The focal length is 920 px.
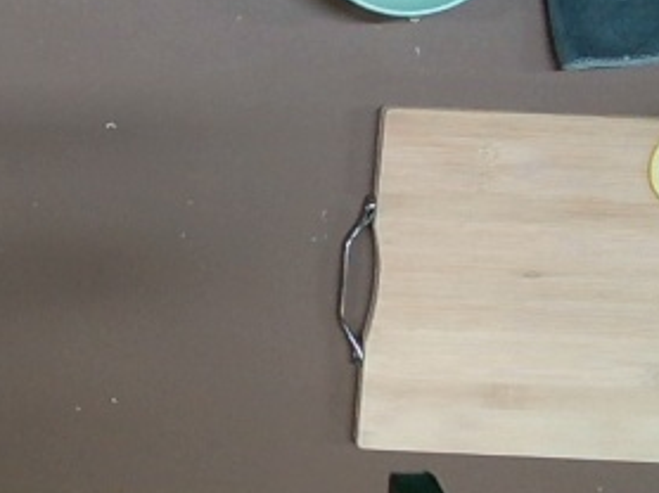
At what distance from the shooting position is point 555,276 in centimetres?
64.6

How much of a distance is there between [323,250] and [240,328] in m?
0.078

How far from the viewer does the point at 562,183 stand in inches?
24.77

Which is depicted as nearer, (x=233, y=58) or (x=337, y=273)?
(x=233, y=58)

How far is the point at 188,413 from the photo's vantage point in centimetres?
64.5

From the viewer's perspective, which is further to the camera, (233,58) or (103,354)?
(103,354)

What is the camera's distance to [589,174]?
630 mm

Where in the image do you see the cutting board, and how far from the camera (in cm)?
(555, 280), 64.7 cm

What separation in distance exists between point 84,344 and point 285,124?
0.204 metres

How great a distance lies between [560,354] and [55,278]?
0.346m

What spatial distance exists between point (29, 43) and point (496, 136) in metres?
0.309

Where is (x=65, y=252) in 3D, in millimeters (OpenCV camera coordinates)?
(-178, 5, 603)

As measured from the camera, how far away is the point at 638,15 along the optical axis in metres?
0.612

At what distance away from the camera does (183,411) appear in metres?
0.644

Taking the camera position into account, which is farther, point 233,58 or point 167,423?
point 167,423

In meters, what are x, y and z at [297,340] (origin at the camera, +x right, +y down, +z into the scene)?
(-0.024, 0.063, 0.642)

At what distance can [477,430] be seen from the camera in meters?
0.669

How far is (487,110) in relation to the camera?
0.617m
